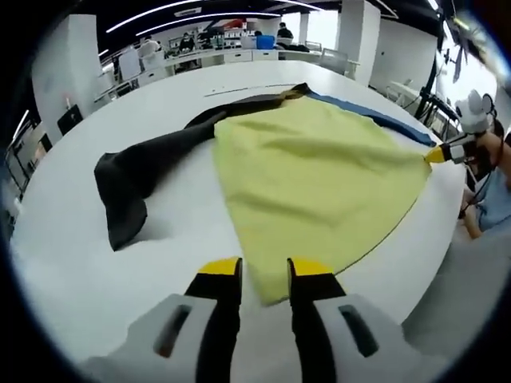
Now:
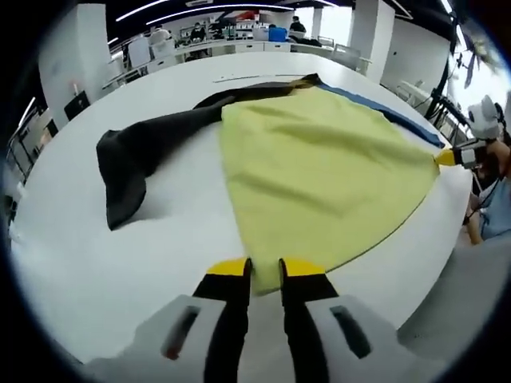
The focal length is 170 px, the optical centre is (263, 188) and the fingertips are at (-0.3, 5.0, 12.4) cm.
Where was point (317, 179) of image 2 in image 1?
[311, 194]
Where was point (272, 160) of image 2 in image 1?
[267, 177]
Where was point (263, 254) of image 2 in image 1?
[265, 268]
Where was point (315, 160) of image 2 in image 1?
[308, 175]
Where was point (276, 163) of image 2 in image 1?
[271, 180]
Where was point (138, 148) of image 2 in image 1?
[136, 170]
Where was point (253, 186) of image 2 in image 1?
[251, 204]
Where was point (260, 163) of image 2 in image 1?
[256, 182]
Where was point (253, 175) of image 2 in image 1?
[250, 193]
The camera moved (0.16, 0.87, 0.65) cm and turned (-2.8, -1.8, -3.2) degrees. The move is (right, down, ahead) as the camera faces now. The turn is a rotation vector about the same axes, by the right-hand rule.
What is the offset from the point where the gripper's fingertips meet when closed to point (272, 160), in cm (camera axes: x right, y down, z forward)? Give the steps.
Match in image 1: (267, 177)
Lens distortion: small
Without the rotation = (267, 177) rotated by (2.8, 1.8, 3.2) degrees = (273, 169)
Parallax in y = 169 - 160 = 9 px, too small to triangulate
Depth by eye: about 17.4 cm
Right of the camera = (x - centre x) * depth / focal length = (272 - 263) * 17.4 / 170 = 0.9 cm
Down from the camera = (y - centre y) * depth / focal length = (160 - 188) * 17.4 / 170 = -2.9 cm
From the fingertips = (right, down, depth) - fingertips = (0.9, -2.9, 17.4) - (-0.3, 5.0, 12.4) = (1.2, -7.9, 5.0) cm
Between the fingers? no
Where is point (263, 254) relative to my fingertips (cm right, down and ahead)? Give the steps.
Match in image 1: (265, 268)
Lens distortion: small
Without the rotation = (265, 268) rotated by (2.8, 1.8, 3.2) degrees = (266, 258)
Parallax in y = 258 - 254 = 4 px, too small to triangulate
Depth by eye: about 12.4 cm
Right of the camera: about 0.0 cm
Down from the camera: about 5.1 cm
From the fingertips = (right, down, depth) - fingertips = (0.0, 5.1, 12.4) - (-0.3, 5.0, 12.4) = (0.3, 0.1, 0.0) cm
Between the fingers? yes
